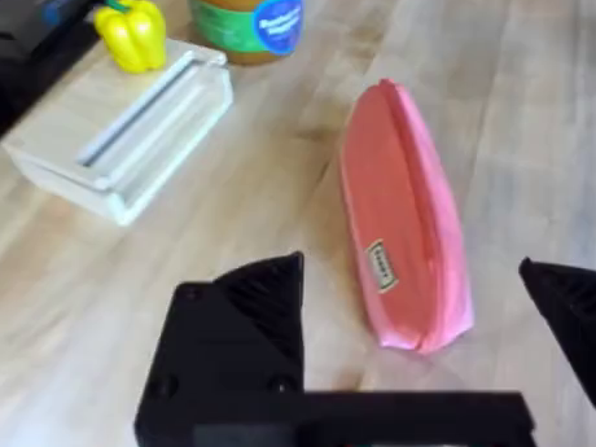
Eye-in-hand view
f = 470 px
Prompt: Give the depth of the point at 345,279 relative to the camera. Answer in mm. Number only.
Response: 380

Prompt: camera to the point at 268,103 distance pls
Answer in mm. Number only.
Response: 475

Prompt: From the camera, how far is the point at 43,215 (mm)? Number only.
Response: 415

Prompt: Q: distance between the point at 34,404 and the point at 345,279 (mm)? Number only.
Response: 245

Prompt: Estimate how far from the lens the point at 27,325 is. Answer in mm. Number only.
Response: 368

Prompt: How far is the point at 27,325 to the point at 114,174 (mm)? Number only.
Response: 136

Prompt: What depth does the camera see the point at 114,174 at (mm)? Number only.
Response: 398

